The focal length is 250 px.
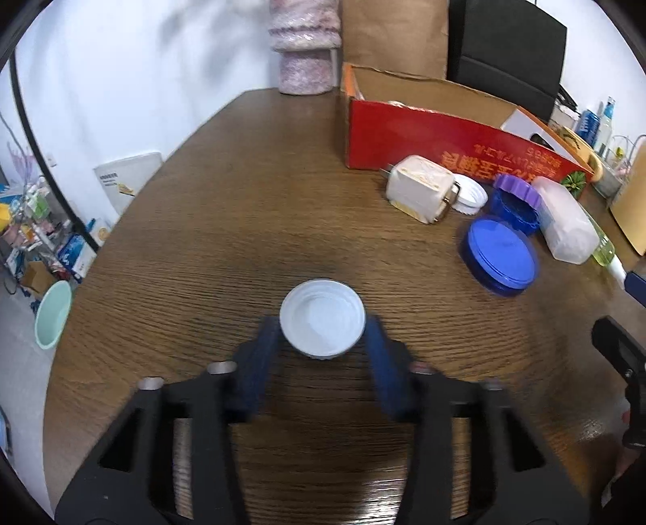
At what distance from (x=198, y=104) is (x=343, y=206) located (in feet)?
1.889

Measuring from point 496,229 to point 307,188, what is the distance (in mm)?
158

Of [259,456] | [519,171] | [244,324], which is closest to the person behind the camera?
[259,456]

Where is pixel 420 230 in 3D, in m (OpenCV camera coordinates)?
(0.074, -0.019, 0.173)

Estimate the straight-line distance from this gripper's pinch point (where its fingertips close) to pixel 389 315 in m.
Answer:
0.039

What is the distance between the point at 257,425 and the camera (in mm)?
96

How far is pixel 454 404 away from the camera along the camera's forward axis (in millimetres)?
60

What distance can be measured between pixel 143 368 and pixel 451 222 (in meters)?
0.240

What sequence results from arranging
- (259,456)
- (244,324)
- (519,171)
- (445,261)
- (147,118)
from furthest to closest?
(147,118)
(519,171)
(445,261)
(244,324)
(259,456)

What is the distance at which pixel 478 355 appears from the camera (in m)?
0.114

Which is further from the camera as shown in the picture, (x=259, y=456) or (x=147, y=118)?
(x=147, y=118)

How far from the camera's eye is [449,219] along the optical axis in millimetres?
181

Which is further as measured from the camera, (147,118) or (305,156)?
(147,118)

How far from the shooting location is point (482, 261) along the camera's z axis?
139 millimetres

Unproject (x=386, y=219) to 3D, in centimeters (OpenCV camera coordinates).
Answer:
(4.9, -2.8, 18.0)

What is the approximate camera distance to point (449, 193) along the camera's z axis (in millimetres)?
163

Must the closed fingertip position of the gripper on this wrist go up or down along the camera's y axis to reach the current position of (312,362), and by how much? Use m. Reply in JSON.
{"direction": "down", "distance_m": 0.019}

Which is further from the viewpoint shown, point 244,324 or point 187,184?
point 187,184

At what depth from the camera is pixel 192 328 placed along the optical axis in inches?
5.00

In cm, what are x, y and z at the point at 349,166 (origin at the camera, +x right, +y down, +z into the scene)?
(2.7, -8.3, 21.9)

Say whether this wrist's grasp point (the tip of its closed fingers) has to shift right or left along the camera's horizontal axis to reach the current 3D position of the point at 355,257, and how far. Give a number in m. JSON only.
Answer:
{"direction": "right", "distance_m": 0.023}

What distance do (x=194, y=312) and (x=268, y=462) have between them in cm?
9.5

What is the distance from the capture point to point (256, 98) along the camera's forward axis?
39.4cm

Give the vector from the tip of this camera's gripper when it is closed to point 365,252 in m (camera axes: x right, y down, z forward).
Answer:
(0.029, -0.037, 0.030)

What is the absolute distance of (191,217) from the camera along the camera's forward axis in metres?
0.185

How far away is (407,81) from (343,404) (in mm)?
425

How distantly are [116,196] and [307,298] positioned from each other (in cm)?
108.7
